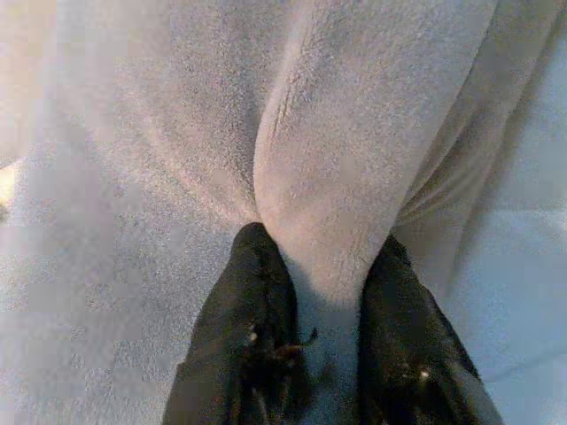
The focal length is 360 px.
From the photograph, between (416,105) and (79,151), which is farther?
(79,151)

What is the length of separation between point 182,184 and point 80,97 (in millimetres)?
43

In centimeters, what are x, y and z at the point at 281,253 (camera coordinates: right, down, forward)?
(-0.1, 0.9, 7.3)

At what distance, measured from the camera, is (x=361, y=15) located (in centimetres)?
6.1

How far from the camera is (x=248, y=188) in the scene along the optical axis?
3.53 inches

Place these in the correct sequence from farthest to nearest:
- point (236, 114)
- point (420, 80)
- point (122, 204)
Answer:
1. point (122, 204)
2. point (236, 114)
3. point (420, 80)

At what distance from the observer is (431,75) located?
0.061 metres

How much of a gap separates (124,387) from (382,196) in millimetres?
84

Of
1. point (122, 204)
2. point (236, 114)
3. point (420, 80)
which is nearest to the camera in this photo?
point (420, 80)

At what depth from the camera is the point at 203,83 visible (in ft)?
0.280

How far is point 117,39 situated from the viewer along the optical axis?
0.306 feet

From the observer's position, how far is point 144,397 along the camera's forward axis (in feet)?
0.306

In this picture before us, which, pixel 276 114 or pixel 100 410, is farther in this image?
pixel 100 410

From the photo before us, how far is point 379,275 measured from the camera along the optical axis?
0.067m

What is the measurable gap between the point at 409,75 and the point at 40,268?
113 millimetres

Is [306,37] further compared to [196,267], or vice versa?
[196,267]

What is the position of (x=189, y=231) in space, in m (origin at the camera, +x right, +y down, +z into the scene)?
(-0.027, 0.006, 0.101)

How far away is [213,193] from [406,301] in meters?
0.056

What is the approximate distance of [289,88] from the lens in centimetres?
6.8

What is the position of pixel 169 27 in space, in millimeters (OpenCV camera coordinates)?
(-27, -43, 83)

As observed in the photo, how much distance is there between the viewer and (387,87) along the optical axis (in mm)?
62

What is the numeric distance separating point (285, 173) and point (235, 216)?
2.7 centimetres

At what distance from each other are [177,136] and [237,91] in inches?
0.89
